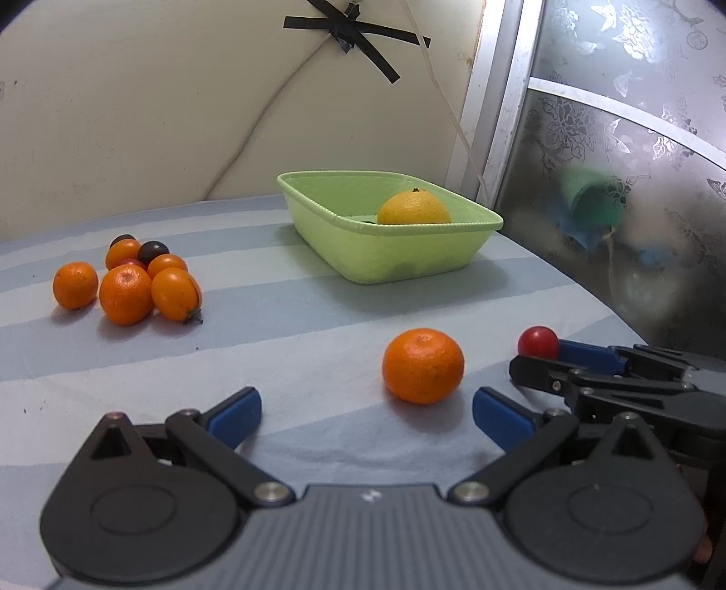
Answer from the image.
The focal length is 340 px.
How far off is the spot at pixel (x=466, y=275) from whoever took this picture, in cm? 29.7 centimetres or so.
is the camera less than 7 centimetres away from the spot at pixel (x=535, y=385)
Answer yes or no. no
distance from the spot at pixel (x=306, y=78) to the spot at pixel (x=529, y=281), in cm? Looks like 38.2 centimetres.
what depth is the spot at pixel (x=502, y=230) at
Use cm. 57.8 centimetres from the camera.
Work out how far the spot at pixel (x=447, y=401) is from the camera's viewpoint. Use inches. It's about 6.8 inches away.
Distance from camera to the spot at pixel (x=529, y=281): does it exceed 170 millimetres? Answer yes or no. yes
